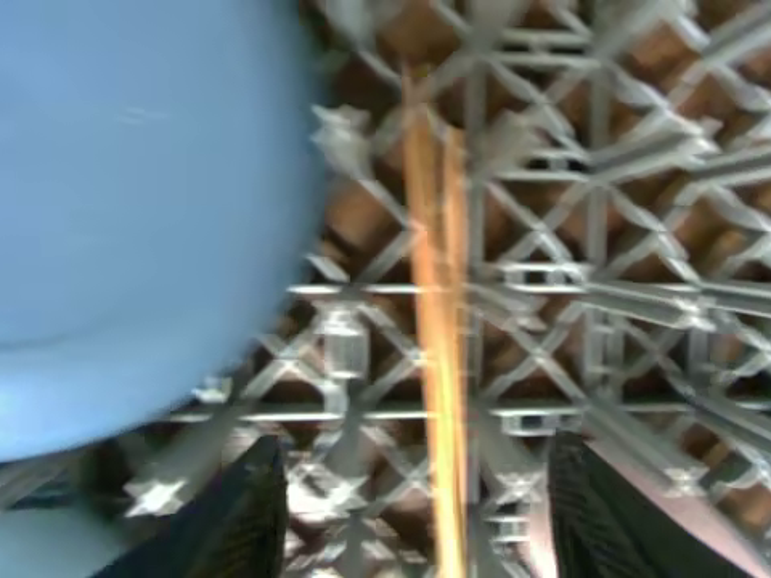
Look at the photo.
Q: Is the robot's tool lined up with the chopsticks at (431, 289), allowing 1 centimetre of error? Return a boolean.
A: false
Q: How far must the jaws travel forward to reach the level of the chopsticks at (431, 289)? No need to be exact. Spell it out.
A: thirteen centimetres
